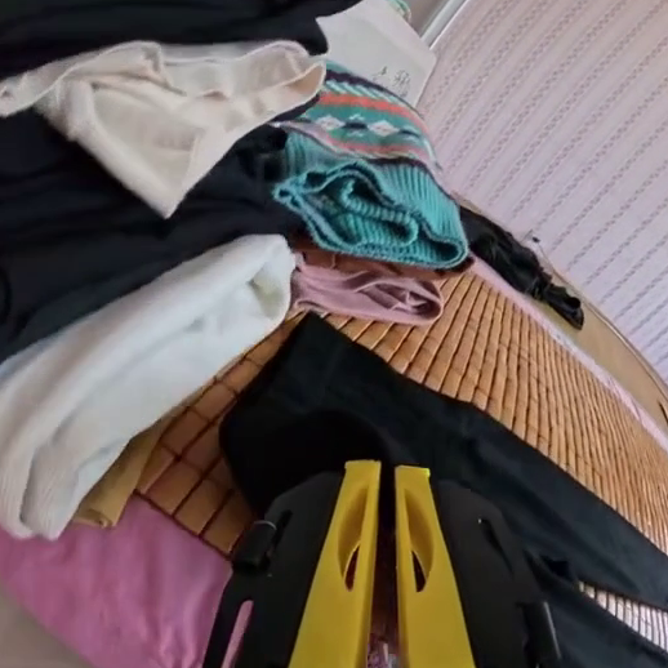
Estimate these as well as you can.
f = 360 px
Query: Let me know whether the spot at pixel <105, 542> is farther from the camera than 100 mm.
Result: yes
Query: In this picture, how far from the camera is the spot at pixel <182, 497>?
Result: The spot at pixel <182, 497> appears at a camera distance of 25.7 cm.
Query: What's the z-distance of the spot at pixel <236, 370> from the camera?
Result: The spot at pixel <236, 370> appears at a camera distance of 37.9 cm.
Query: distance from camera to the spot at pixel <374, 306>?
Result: The spot at pixel <374, 306> is at a depth of 56.5 cm.
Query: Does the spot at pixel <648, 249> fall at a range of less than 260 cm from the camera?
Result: yes
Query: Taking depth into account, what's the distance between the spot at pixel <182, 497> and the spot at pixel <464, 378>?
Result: The spot at pixel <182, 497> and the spot at pixel <464, 378> sit about 44.2 cm from each other.
